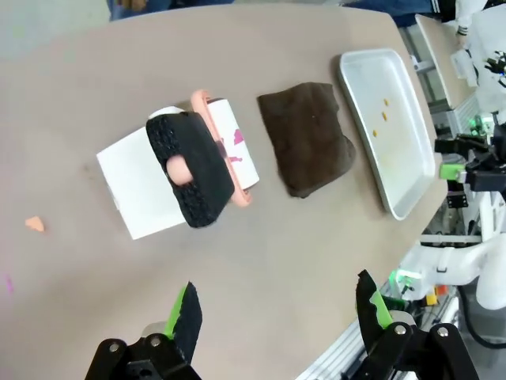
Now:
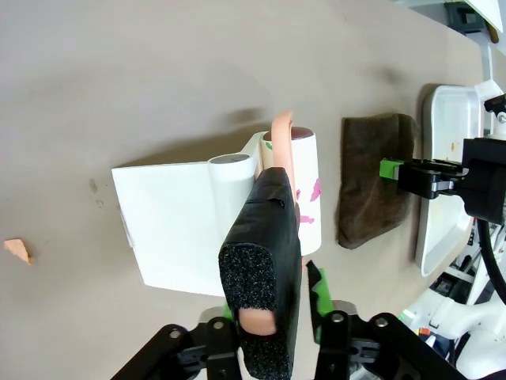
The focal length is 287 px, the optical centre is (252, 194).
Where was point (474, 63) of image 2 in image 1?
[388, 30]
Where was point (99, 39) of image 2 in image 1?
[75, 79]
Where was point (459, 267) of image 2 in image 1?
[466, 234]
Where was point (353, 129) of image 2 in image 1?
[266, 102]
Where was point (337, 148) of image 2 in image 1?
[261, 118]
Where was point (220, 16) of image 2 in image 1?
[148, 49]
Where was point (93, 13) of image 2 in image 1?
[69, 63]
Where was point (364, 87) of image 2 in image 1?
[271, 71]
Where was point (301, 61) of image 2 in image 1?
[212, 64]
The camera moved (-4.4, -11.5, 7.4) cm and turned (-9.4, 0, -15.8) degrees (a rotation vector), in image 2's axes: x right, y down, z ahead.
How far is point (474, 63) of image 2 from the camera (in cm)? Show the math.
Match in image 1: (388, 30)
Lens distortion: too large to triangulate
Depth by eye ≈ 50.6 cm
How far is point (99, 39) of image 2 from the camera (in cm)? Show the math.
Match in image 1: (75, 79)
Lens distortion: too large to triangulate
Depth by eye ≈ 16.6 cm
